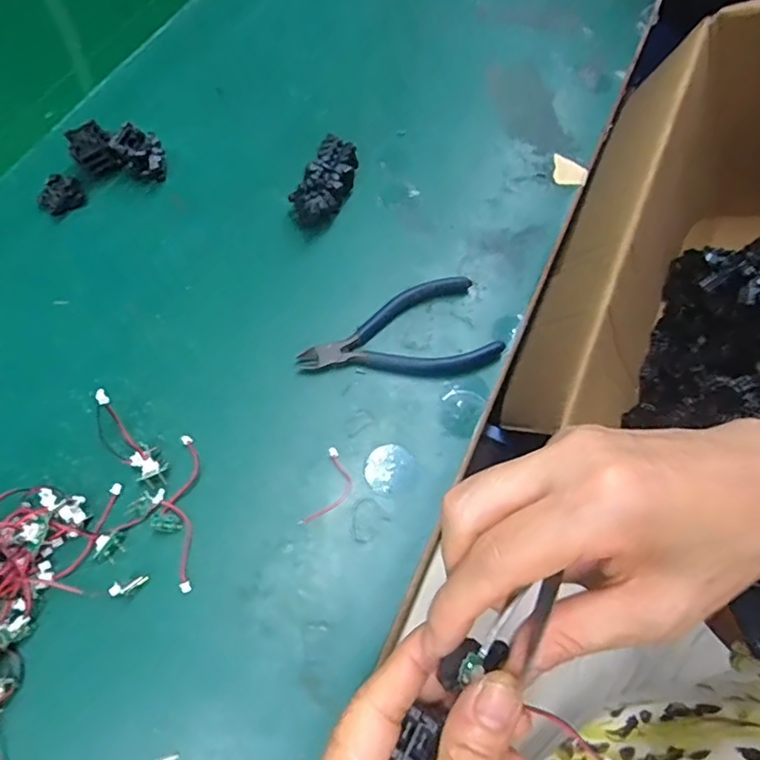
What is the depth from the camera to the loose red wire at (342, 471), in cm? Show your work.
Edges: (335, 447), (304, 524)
True size across the line of sight ≈ 4.4 cm
Apparent size = sqrt((335 - 304)^2 + (524 - 447)^2) = 83 px
Focal length ≈ 560 px
Depth = focal length * true size / apparent size = 560 * 4.4 / 83 = 29.7 cm
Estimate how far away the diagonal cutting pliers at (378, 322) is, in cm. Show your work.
Edges: (297, 356), (468, 292)
True size across the line of sight ≈ 11.0 cm
Apparent size = sqrt((468 - 297)^2 + (356 - 292)^2) = 183 px
Depth = focal length * true size / apparent size = 560 * 11.0 / 183 = 33.7 cm
